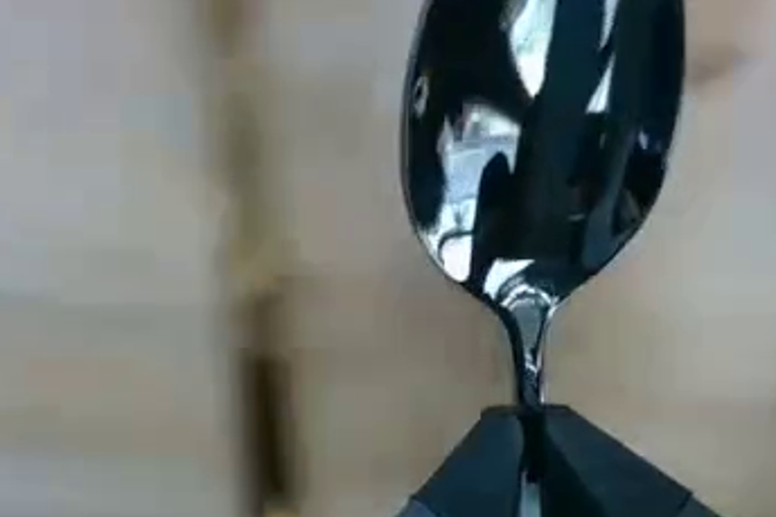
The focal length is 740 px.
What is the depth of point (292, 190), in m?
0.102
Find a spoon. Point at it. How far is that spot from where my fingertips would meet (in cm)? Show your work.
Where the fingertips would meet: at (551, 447), depth ≈ 10.9 cm
Spoon: at (542, 123), depth ≈ 9.8 cm
Forward = object depth - fingertip depth = 9.8 - 10.9 = -1.1 cm
Right of the fingertips ≈ -0.2 cm
Down from the fingertips ≈ -4.5 cm
Total distance = √(forward² + right² + down²) = √((-1.1)² + (-0.2)² + (-4.5)²) = 4.6 cm
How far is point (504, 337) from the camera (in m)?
0.113
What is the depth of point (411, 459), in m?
0.114
